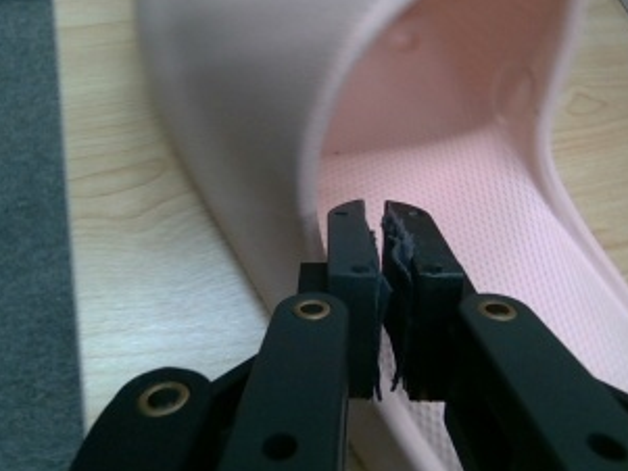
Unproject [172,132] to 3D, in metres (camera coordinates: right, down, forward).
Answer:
(-0.046, -0.033, 0.147)

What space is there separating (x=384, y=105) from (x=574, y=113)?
0.086 m

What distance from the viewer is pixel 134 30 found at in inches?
6.55

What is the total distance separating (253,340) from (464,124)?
109mm

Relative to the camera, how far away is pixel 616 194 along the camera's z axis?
0.563ft

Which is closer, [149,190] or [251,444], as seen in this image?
[251,444]

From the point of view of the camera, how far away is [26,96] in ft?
2.855

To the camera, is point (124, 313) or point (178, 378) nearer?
point (178, 378)

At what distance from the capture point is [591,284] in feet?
0.508

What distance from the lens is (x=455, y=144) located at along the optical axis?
6.53 inches

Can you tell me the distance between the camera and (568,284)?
6.00 inches

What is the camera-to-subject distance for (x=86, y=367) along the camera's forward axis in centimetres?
12.4

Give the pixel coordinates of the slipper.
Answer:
[347,192]

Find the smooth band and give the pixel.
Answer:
[305, 98]

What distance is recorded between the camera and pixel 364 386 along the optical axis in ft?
0.272

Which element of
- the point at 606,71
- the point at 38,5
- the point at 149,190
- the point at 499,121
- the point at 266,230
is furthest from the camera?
the point at 38,5

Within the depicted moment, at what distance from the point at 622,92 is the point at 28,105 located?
968 millimetres

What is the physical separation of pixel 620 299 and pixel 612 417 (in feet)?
0.419

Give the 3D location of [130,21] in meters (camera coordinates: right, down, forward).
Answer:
(-0.067, -0.079, 0.167)
